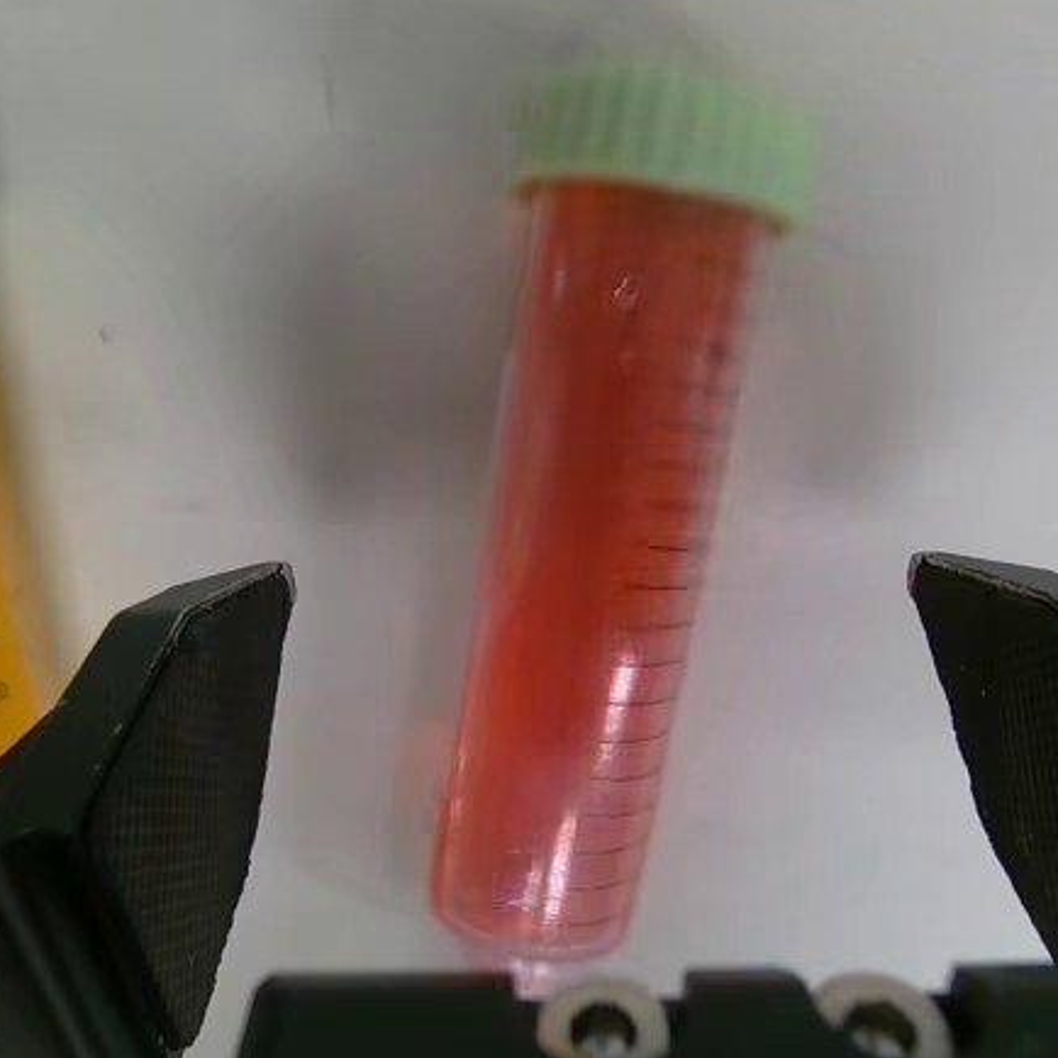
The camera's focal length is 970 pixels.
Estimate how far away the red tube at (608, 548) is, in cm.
11.4
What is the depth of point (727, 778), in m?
0.134
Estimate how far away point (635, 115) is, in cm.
9.8
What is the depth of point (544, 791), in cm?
11.8
